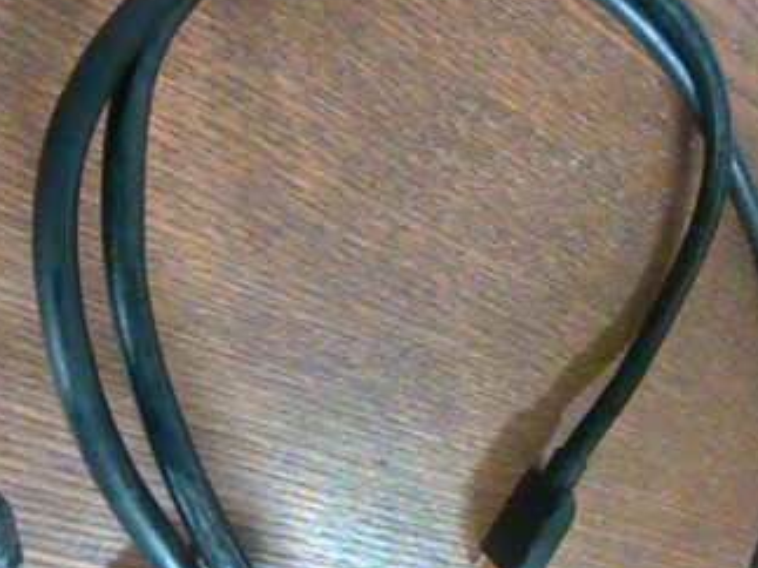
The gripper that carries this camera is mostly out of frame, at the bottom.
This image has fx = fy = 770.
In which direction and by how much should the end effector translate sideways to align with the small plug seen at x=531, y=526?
Should be 2.9 centimetres to the right.
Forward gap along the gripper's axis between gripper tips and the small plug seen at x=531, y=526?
Approximately 5.3 centimetres.
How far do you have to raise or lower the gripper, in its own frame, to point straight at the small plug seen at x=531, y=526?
Go 4.9 centimetres down.
